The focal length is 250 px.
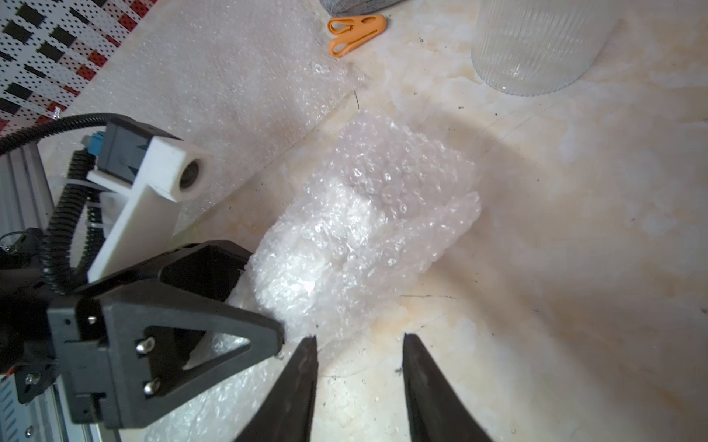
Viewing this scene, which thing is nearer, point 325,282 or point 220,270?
point 325,282

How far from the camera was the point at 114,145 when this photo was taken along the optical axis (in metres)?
0.139

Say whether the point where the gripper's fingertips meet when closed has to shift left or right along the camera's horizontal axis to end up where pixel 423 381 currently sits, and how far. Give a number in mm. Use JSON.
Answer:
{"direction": "right", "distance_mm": 19}

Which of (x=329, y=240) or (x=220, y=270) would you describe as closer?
(x=329, y=240)

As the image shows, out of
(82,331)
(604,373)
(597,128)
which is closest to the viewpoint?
(82,331)

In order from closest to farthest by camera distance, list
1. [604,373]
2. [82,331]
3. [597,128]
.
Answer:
1. [82,331]
2. [604,373]
3. [597,128]

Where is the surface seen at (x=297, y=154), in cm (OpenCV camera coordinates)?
(-5.7, -5.7, 24.2)

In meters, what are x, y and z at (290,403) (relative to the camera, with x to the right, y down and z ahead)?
(-0.017, 0.045, 0.064)

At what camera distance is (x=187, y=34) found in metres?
0.337

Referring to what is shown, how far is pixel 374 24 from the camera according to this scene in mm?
235

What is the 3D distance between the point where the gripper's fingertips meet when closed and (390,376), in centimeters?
10.1

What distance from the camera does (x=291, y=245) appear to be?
137 millimetres

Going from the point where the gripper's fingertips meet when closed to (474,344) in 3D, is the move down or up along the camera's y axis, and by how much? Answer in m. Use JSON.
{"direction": "down", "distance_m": 0.029}

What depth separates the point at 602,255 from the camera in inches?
6.18

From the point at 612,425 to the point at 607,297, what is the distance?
6.5 centimetres

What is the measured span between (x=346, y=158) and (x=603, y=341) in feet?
0.599

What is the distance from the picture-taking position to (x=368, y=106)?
0.231 meters

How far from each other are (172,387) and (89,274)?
0.075 m

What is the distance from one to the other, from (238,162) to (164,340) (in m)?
0.175

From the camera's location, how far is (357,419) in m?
0.177

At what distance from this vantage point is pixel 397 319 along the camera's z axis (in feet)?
0.602

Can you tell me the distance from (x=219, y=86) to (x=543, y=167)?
0.337 m

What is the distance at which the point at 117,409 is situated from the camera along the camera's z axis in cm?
12.1

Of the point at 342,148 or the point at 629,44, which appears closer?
the point at 342,148

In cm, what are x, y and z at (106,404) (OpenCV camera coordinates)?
(-12.2, 8.5, 12.1)

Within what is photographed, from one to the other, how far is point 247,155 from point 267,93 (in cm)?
6.8

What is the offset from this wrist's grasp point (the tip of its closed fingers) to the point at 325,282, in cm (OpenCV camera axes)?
(-1.7, -1.9, 3.5)
